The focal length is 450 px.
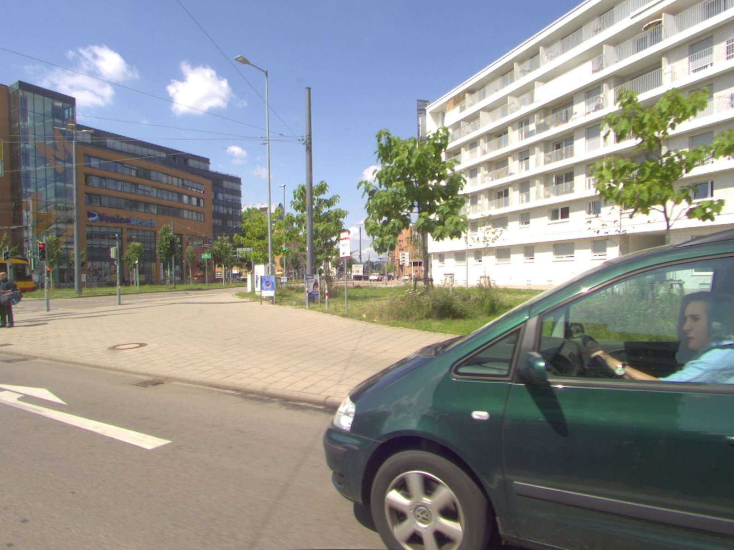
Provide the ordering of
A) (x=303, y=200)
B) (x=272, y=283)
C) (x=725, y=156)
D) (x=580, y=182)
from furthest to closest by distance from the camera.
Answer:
(x=580, y=182) → (x=303, y=200) → (x=272, y=283) → (x=725, y=156)

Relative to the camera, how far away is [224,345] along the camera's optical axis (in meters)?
9.41

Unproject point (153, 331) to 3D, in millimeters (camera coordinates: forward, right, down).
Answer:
(11601, -5673, 1439)

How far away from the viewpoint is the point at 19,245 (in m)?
54.8

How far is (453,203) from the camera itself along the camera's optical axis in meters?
13.7

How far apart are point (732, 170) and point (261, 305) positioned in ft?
91.7

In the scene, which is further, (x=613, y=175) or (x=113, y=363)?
(x=613, y=175)

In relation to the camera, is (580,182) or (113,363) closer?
(113,363)

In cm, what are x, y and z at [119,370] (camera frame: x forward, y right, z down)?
(757, -432, 160)

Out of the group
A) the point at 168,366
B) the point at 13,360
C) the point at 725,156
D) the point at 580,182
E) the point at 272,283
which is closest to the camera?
the point at 168,366

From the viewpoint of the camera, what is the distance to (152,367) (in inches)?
296

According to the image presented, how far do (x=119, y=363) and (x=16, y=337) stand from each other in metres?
5.73

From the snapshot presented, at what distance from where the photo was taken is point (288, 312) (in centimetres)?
1575

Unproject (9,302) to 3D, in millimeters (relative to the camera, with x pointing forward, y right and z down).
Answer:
(13290, -11097, 819)

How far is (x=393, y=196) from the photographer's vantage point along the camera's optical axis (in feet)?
48.3

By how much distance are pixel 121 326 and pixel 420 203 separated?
9605 millimetres

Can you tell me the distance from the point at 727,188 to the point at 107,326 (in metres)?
33.0

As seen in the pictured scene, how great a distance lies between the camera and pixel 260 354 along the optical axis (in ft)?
27.5

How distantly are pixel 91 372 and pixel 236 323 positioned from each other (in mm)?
5553

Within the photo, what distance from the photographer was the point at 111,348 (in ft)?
30.5

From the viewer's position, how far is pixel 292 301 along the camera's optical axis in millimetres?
21726

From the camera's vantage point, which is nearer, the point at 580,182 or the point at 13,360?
the point at 13,360

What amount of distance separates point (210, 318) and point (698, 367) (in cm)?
1318
